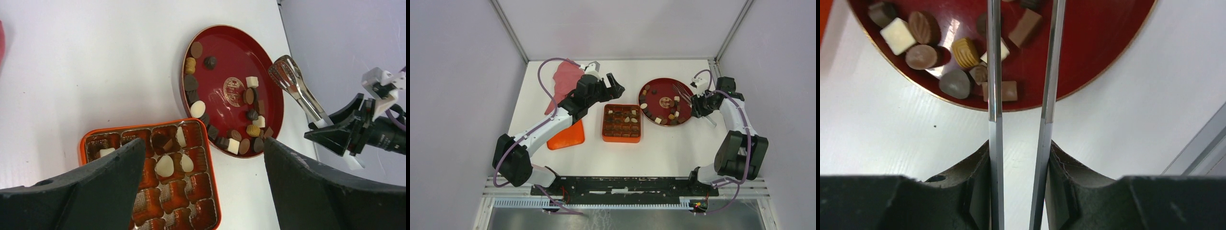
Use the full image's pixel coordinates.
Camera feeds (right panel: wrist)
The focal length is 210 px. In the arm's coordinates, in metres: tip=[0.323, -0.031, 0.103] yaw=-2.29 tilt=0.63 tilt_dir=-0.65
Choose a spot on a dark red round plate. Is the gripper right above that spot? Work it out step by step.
Dark red round plate: pixel (1107, 38)
Where the gripper would land: (1024, 109)
Error right in the image ≈ 0.086 m
Error up in the image ≈ 0.077 m
Image right, in the arm's axes = (cos(yaw), sin(yaw)) = (cos(-2.29), sin(-2.29)) = (-0.659, -0.752)
Image up, in the arm's axes = (-sin(yaw), cos(yaw)) = (0.752, -0.659)
Move = error right × image right + error up × image up = 0.086 × (-0.659, -0.752) + 0.077 × (0.752, -0.659) = (0.001, -0.115) m
New position = tip + move = (0.323, -0.031) + (0.001, -0.115) = (0.324, -0.146) m
Length of the move = √(0.001² + (-0.115)²) = 0.115 m
Lined up (within 0.02 m)? 0.115 ≥ 0.02, so no
